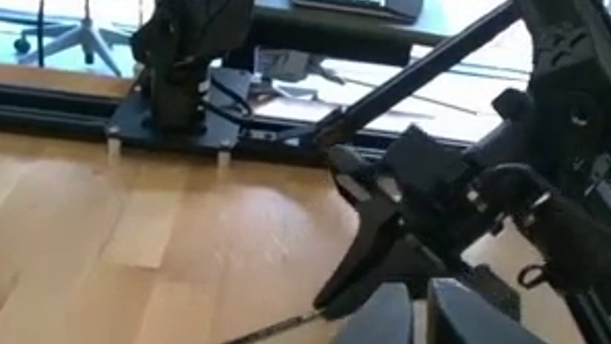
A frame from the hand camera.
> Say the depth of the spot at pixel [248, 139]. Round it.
I'd say 69 centimetres.
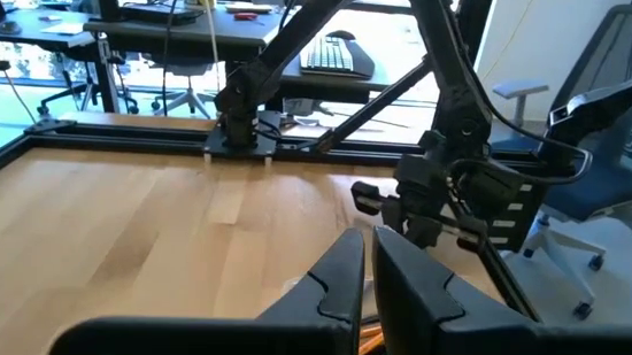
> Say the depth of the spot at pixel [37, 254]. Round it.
I'd say 44 centimetres.
